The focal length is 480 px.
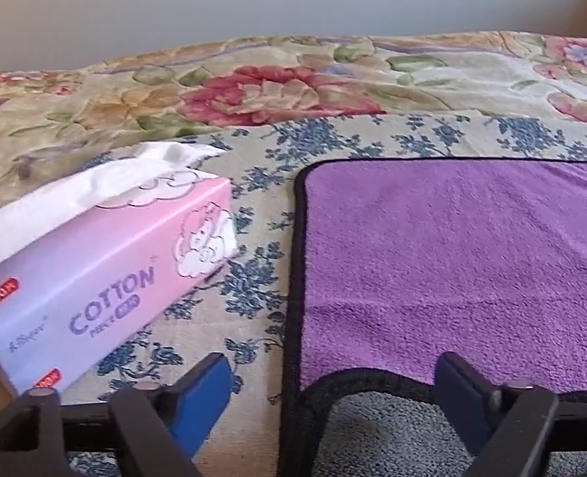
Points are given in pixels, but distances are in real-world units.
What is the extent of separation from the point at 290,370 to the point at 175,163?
118mm

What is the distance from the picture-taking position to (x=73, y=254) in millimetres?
198

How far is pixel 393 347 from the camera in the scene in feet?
0.72

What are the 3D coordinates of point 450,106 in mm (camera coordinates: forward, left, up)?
(594, -204, 175)

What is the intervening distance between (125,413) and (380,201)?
276 mm

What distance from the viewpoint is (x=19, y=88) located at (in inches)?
27.97

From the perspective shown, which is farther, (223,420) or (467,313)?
(467,313)

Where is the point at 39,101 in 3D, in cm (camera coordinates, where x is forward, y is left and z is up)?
(66.6, 40.6, 21.7)

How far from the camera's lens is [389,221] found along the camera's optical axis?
31.5 centimetres

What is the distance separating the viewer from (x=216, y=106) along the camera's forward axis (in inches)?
24.20

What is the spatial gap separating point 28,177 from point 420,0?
4.738ft

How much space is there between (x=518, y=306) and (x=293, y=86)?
511 mm

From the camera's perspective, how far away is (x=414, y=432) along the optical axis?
0.15 metres

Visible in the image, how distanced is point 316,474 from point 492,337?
12.7cm

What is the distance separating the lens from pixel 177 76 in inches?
28.72

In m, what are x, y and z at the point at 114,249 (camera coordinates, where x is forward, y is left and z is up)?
(0.211, 0.083, -0.005)

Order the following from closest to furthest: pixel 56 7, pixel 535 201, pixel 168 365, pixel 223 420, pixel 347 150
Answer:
pixel 223 420, pixel 168 365, pixel 535 201, pixel 347 150, pixel 56 7

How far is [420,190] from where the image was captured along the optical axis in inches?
13.75

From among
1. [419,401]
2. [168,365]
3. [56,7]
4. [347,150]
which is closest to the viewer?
[419,401]

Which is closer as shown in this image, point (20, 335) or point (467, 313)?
point (20, 335)

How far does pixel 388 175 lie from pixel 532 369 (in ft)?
0.69

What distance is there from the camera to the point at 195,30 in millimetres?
1522
